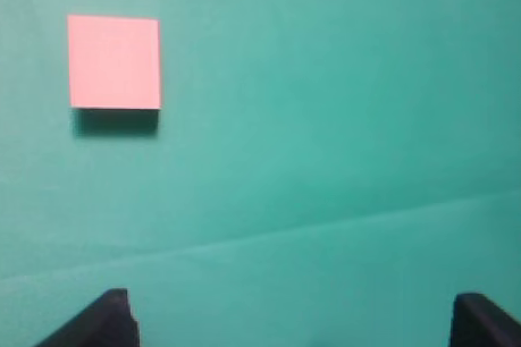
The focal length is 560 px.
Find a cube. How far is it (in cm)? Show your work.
Location: (114, 49)
Endpoints: (115, 17), (115, 108)
Span in the image = 108 − 17 = 91 px
Actual span ≈ 3.1 cm
Distance from the camera = focal length × actual span / span in the image = 560 × 3.1 / 91 = 19.1 cm
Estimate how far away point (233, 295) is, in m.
0.24
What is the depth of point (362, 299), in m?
0.26
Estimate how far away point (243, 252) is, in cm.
24.0
